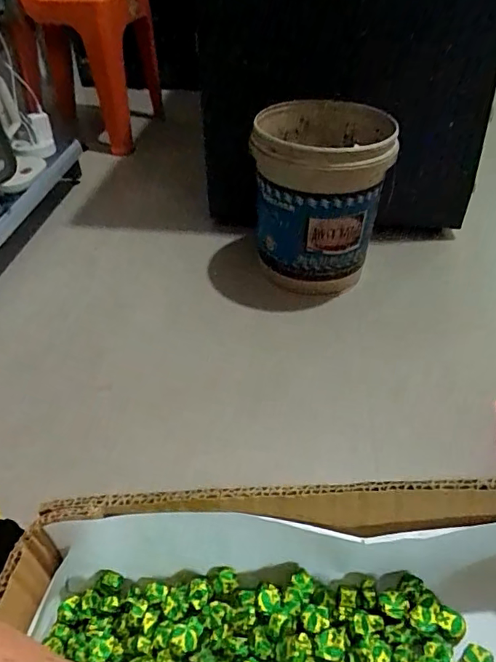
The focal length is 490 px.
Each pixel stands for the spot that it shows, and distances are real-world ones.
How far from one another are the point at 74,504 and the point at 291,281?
822 mm

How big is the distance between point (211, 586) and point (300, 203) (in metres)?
0.743

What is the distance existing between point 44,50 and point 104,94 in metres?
0.485

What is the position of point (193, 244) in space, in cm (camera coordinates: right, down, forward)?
(-12.7, -20.4, 114.8)

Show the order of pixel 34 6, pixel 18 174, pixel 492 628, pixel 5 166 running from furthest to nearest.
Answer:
pixel 34 6 → pixel 18 174 → pixel 5 166 → pixel 492 628

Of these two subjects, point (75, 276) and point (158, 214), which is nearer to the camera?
point (75, 276)

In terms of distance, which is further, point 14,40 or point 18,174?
point 14,40

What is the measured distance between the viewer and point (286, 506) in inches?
9.07

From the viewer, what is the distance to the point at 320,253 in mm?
956

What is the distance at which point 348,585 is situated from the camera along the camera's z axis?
24.2 centimetres

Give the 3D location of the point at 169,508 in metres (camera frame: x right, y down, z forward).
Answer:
(-0.038, 0.086, 0.238)

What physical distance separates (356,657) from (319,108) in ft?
2.985

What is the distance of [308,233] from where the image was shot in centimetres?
92.9

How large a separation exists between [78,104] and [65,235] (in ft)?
3.126

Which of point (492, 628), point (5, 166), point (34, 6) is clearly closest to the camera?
point (492, 628)

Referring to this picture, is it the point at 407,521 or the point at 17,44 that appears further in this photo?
the point at 17,44

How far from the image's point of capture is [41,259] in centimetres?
127.4

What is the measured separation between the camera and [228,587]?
0.801ft

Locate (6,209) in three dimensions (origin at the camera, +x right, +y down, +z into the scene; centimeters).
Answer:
(-52.5, -26.4, 106.6)

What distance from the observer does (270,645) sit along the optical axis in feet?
0.702

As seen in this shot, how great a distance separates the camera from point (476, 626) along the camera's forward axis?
0.227m

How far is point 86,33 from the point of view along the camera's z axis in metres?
1.322

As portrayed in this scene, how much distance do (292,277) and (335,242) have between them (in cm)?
13.0
